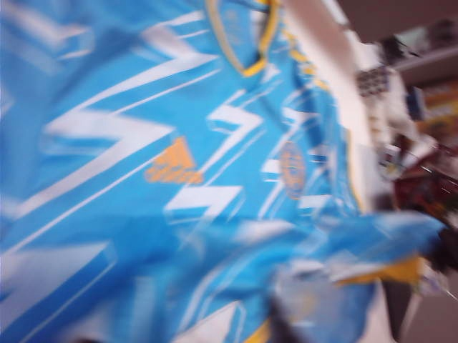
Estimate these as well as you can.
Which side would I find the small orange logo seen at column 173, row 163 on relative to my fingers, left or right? Left
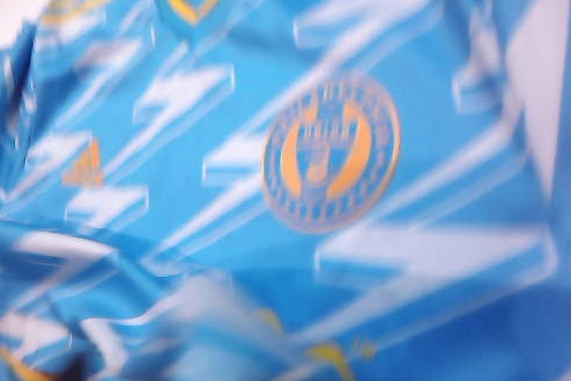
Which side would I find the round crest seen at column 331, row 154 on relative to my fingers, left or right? Right
